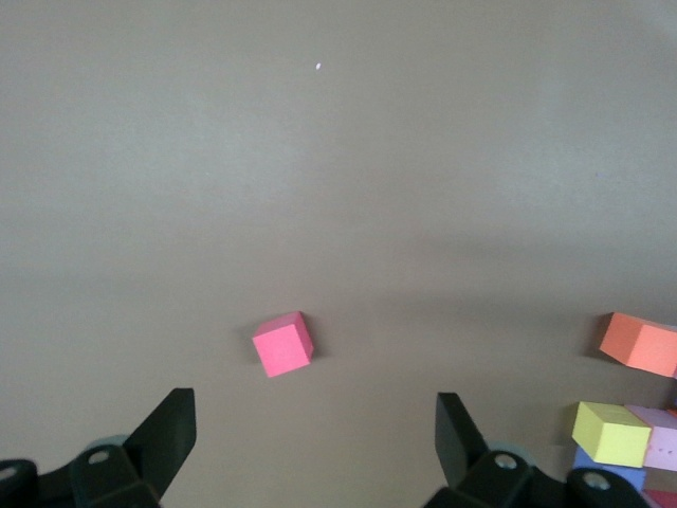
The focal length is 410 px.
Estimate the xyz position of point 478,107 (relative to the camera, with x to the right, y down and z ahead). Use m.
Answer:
(0.182, -0.201, 0.543)

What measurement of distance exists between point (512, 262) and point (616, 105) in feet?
0.807

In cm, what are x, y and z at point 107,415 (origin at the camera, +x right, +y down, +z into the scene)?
(-36.0, 24.0, 62.3)

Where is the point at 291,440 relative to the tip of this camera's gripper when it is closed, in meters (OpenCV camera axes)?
(-0.067, 0.216, 0.459)

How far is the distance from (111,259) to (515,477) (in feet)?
2.022

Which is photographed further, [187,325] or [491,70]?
[187,325]

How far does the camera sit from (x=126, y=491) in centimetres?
8.6

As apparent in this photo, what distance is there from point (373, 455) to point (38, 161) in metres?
0.646

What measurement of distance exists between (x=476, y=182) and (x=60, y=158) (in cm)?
57.6

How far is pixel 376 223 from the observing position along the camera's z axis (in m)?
0.570

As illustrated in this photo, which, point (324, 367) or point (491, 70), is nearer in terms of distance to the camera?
point (491, 70)

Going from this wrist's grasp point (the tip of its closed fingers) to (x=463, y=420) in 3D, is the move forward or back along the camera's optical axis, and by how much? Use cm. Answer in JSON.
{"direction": "back", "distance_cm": 3.7}

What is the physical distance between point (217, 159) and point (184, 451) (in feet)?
1.578

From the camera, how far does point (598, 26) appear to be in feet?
1.722

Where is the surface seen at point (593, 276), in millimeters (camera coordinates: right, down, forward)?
(356, 26, 574)

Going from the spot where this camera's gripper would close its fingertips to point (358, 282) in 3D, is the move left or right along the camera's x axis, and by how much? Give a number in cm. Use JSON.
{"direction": "right", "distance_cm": 3.3}

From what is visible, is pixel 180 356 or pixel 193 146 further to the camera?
pixel 180 356

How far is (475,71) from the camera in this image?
536 millimetres

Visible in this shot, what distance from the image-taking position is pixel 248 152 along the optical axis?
22.00 inches

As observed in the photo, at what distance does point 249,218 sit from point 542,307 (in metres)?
0.434

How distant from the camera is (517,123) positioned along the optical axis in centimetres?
54.5

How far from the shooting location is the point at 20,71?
0.549 metres

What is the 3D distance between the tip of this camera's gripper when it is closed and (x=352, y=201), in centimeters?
42.6

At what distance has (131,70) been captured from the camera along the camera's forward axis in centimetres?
54.6

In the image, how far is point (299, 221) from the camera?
0.572 metres
